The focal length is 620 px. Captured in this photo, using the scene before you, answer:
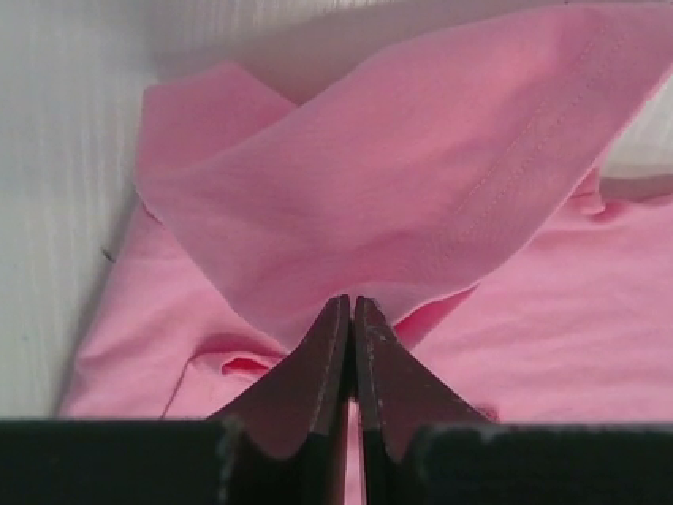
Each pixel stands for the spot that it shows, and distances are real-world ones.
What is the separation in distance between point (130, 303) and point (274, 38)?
0.11 m

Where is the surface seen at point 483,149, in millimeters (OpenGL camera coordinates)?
(46, 32, -196)

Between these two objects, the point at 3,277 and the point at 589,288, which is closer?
the point at 3,277

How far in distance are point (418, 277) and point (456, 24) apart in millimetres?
82

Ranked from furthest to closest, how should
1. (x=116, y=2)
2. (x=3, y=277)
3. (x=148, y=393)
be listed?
(x=148, y=393)
(x=3, y=277)
(x=116, y=2)

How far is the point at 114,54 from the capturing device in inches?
7.40

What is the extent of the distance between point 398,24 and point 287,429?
0.15m

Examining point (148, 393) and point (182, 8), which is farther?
point (148, 393)

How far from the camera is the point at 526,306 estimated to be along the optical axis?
259mm

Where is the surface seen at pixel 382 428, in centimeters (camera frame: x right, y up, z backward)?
(0.5, -2.1, -7.3)

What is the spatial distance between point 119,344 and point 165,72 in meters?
0.11

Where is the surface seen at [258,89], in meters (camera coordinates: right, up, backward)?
(-0.025, 0.050, -0.193)

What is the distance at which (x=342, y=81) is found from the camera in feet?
0.61

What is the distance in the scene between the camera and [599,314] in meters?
0.27

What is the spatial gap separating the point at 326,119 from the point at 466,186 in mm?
49

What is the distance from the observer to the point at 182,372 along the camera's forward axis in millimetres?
252

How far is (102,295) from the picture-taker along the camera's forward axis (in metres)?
0.23

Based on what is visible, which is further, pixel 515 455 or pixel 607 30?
pixel 607 30

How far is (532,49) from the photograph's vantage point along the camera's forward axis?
0.623 ft

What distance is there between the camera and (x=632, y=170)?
233 millimetres

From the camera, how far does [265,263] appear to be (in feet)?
0.61

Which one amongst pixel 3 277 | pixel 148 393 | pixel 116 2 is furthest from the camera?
pixel 148 393

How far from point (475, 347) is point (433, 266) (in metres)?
0.09
